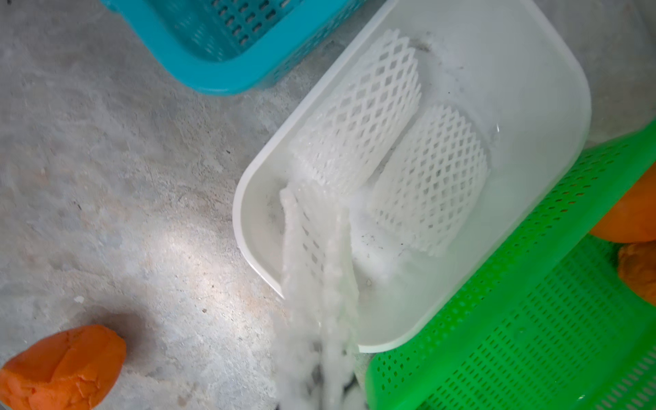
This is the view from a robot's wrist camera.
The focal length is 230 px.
Prompt: Pushing it toward the image centre, which direction does the orange at pixel <62, 374> go: left or right?
Response: Right

Prompt: Measuring the orange at pixel <62, 374>'s sideways offset from the gripper along the camera's right-to-left axis, is it negative or positive?
Response: Positive

